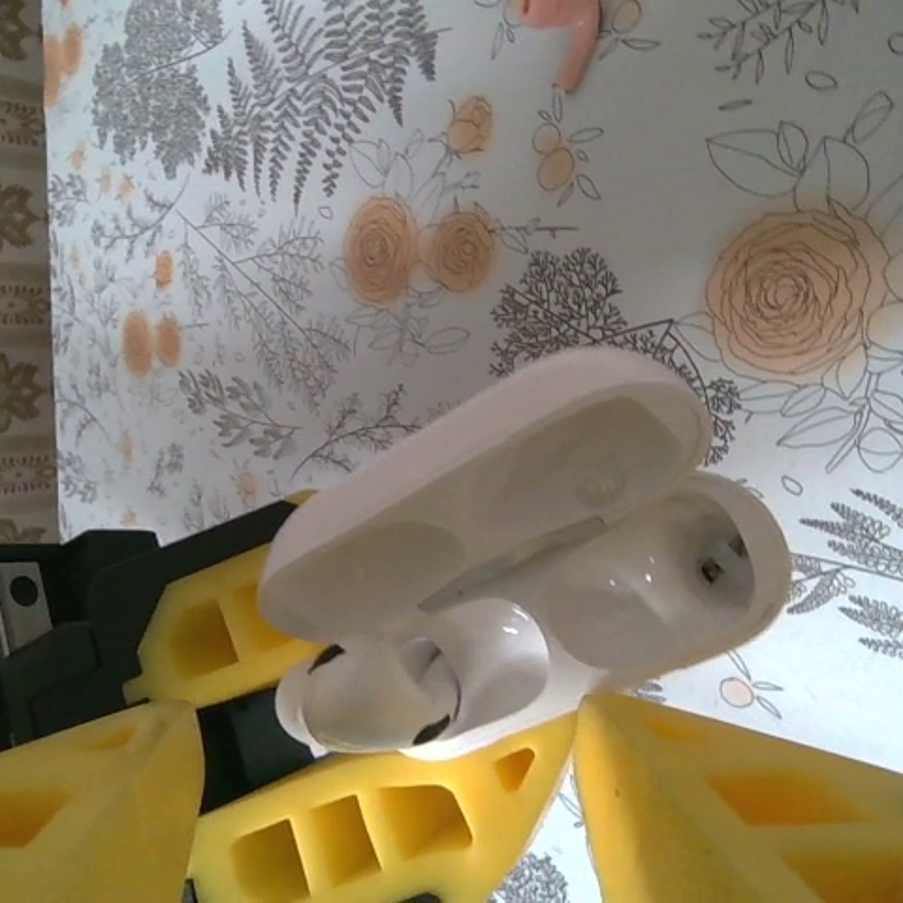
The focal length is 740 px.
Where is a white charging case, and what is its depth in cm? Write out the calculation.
Position in the image: (544, 535)
Endpoints: (299, 636), (711, 476)
Size in pixels = sqrt((711 - 299)**2 + (636 - 476)**2) = 442 px
Real size ~ 5.6 cm
Distance = focal length * real size / size in pixels = 740 * 5.6 / 442 = 9.4 cm
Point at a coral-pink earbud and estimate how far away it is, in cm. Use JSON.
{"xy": [572, 66], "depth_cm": 21.0}
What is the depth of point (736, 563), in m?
0.09
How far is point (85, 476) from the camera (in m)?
0.52
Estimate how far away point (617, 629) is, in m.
0.09
